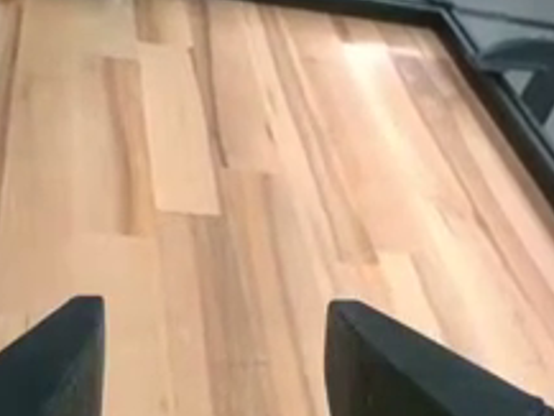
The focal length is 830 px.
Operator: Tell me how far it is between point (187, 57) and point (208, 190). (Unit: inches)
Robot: 6.6 inches.
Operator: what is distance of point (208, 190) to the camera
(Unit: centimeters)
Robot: 53.2 centimeters.
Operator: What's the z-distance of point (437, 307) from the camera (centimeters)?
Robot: 51.0 centimeters.
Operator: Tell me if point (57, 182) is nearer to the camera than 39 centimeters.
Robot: Nope.
